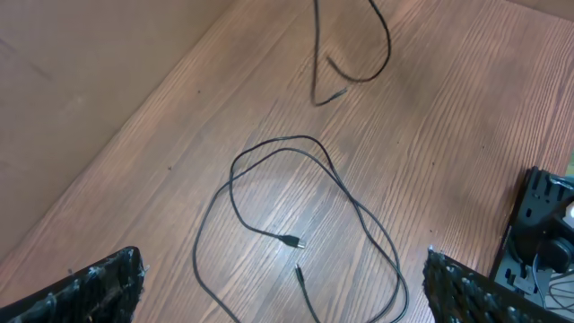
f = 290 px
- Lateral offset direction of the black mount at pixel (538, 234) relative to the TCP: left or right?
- right
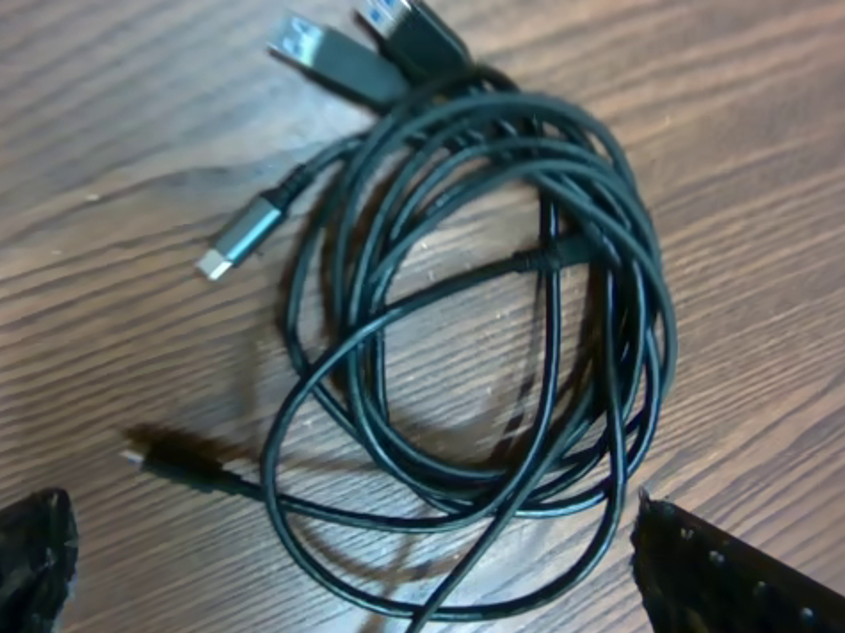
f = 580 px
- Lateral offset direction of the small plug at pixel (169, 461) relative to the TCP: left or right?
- left
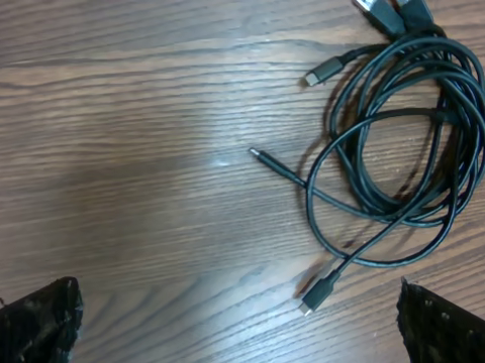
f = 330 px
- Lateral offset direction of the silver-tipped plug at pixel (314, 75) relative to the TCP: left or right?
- right
